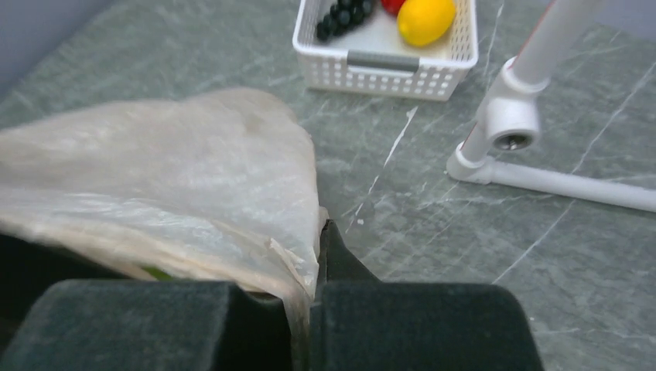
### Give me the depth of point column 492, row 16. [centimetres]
approx. 50.8 centimetres

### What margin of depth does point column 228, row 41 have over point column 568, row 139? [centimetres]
approx. 7.1 centimetres

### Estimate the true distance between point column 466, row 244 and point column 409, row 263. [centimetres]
approx. 6.9 centimetres

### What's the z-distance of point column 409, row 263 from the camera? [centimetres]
approx. 36.5 centimetres

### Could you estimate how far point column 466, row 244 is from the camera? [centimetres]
approx. 37.2 centimetres

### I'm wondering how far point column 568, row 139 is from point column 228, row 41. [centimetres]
approx. 48.5 centimetres

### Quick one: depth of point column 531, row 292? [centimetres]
approx. 35.2 centimetres

